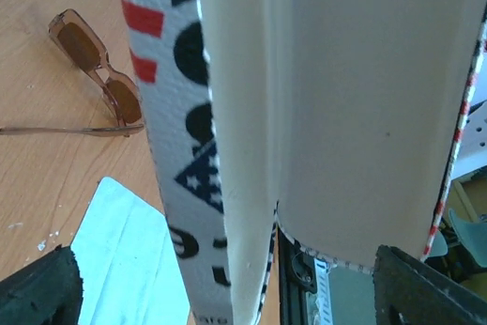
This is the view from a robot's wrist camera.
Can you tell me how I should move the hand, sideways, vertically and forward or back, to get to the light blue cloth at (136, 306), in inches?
It's 3.0 inches to the left, 7.9 inches down and 6.2 inches forward.
